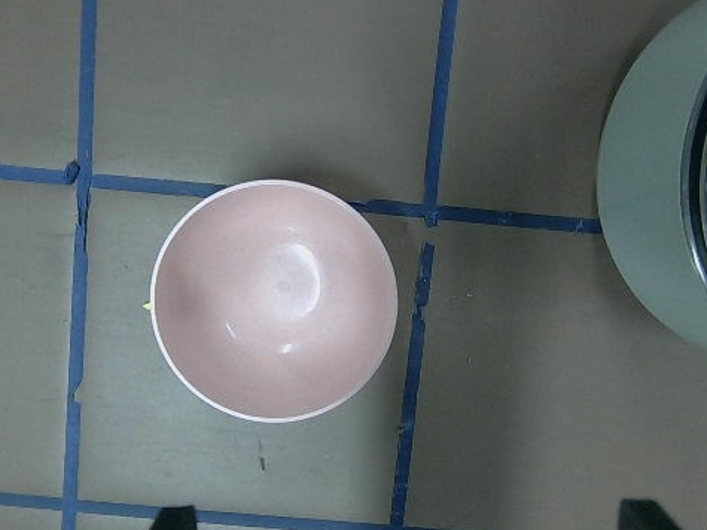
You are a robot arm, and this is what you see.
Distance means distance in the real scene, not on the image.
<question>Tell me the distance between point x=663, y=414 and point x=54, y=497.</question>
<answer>44.7 cm</answer>
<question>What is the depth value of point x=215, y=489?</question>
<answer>50.2 cm</answer>
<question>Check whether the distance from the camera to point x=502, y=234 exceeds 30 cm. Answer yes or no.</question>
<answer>yes</answer>
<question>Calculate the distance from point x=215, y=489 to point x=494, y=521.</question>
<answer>20.7 cm</answer>
